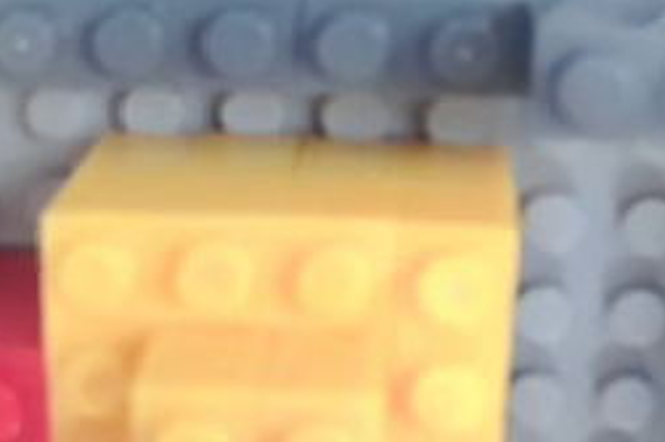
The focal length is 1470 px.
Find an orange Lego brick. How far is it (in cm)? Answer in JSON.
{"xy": [279, 313], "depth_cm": 9.9}
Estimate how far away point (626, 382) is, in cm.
12.5
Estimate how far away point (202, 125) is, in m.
0.116
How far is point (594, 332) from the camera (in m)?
0.124
